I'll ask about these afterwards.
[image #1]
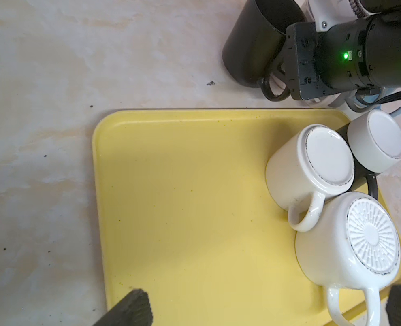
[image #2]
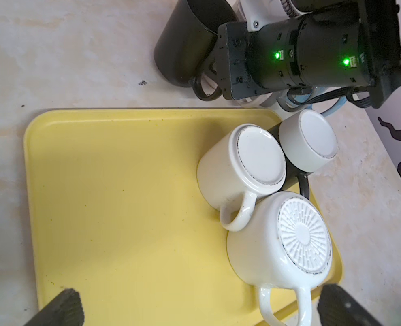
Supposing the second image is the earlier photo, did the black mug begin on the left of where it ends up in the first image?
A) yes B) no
A) yes
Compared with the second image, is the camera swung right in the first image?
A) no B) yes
A) no
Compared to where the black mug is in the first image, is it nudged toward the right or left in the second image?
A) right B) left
B) left
